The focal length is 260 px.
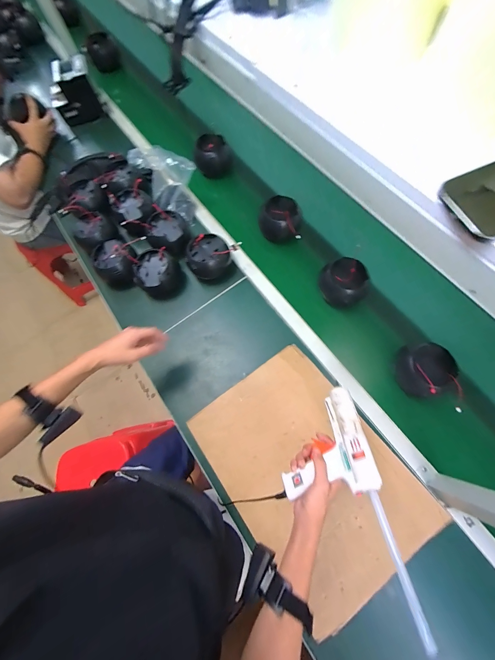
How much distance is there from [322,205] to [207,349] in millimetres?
752

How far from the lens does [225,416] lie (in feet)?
2.186

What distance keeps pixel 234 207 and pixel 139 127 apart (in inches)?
32.84

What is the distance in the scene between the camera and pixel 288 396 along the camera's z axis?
658 mm

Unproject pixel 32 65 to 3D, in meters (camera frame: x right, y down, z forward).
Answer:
(-0.991, -1.219, 1.216)

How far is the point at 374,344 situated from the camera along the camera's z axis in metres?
0.750

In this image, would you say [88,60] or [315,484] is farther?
[88,60]

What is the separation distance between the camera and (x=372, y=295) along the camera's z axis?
719 millimetres

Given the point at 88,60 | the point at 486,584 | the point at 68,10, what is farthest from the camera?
the point at 68,10

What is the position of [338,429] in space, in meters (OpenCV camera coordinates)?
(0.158, 0.173, 0.457)

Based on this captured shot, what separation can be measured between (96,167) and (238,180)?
19.39 inches

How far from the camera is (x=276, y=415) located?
2.136ft

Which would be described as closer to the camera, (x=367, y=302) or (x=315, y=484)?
(x=315, y=484)

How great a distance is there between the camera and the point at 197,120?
120.9cm

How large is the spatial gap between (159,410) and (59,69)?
1.535m

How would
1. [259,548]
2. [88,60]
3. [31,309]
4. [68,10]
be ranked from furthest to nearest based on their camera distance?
[31,309]
[68,10]
[88,60]
[259,548]

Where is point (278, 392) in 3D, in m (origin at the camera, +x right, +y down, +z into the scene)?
(0.078, 0.157, 0.667)

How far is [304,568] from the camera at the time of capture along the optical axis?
373 mm

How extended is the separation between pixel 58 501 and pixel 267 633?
306 millimetres

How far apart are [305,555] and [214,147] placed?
42.13 inches

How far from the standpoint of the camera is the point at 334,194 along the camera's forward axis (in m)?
0.982

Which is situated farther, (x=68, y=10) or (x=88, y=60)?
(x=68, y=10)

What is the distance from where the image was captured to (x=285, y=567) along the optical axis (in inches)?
15.06
